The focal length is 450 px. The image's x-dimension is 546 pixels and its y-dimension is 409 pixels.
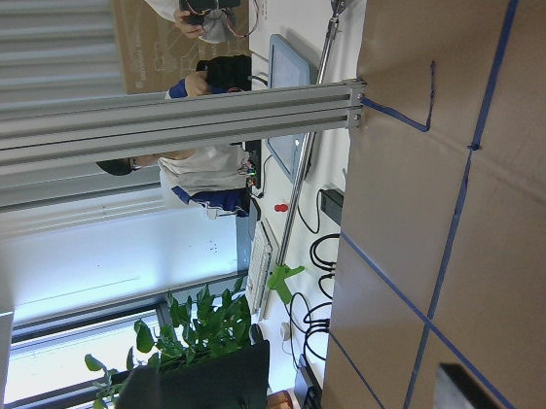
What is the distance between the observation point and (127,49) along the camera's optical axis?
275.6cm

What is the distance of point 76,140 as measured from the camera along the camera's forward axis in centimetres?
52.4

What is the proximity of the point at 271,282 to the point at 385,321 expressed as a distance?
1.501 feet

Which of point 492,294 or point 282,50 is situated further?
point 282,50

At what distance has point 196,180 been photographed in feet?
5.650

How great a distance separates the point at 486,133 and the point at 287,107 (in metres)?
0.250

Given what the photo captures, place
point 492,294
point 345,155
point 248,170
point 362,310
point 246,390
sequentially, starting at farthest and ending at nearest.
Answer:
point 248,170, point 246,390, point 345,155, point 362,310, point 492,294

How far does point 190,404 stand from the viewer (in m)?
1.091

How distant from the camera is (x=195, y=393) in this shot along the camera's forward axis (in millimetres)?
1076

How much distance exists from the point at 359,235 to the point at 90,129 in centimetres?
43.8

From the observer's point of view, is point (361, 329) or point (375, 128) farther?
point (361, 329)

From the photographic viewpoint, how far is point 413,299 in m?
0.634

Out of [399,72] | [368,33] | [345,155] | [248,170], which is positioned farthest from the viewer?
[248,170]

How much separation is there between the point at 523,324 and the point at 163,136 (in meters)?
0.452

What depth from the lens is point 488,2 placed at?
1.440 ft

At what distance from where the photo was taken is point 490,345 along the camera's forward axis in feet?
1.684

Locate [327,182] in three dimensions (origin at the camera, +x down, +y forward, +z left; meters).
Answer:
(-0.047, 0.964, -0.115)

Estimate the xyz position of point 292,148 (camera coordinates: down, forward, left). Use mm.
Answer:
(-128, 1029, -44)

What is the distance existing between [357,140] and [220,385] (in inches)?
28.35

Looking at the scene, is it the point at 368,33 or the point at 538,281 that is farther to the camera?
the point at 368,33

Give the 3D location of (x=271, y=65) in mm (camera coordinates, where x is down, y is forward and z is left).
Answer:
(-326, 1067, 5)

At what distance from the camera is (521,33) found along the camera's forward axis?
1.355ft

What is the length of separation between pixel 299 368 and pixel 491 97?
1023mm
